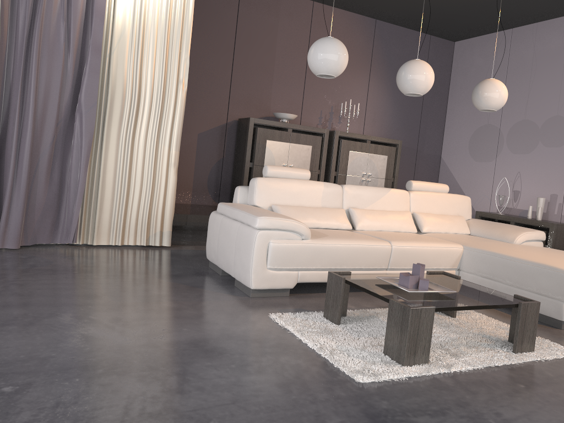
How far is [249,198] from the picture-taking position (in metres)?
3.84

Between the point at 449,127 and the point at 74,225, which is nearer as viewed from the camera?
the point at 74,225

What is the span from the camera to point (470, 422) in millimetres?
1779

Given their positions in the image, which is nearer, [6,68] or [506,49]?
[6,68]

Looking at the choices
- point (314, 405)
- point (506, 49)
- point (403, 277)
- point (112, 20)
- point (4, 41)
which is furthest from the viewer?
point (506, 49)

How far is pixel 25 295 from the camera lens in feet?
8.81

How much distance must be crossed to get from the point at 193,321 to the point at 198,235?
7.41 feet

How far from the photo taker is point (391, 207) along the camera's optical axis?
14.3ft

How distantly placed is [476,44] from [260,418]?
21.9 ft

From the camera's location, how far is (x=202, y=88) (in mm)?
5689

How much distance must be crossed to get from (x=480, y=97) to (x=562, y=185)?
7.07ft

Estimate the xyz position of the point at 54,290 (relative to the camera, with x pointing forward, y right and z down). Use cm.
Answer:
(283, -132, 60)

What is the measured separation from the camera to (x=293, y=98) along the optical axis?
623cm

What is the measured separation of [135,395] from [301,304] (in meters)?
1.52

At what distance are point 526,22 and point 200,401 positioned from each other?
628 cm

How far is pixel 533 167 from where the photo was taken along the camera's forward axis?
6.04 metres

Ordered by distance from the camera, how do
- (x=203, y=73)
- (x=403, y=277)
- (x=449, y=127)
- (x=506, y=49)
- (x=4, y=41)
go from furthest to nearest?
(x=449, y=127) > (x=506, y=49) > (x=203, y=73) > (x=4, y=41) > (x=403, y=277)

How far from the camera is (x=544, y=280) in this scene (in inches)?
128

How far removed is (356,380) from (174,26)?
3452 millimetres

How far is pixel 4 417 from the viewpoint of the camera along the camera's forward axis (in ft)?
4.90

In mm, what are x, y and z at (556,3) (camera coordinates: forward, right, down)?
(5474, 3075, -2063)

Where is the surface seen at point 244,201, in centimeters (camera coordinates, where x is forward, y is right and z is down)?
(387, -30, 11)

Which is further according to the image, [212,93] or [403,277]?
[212,93]
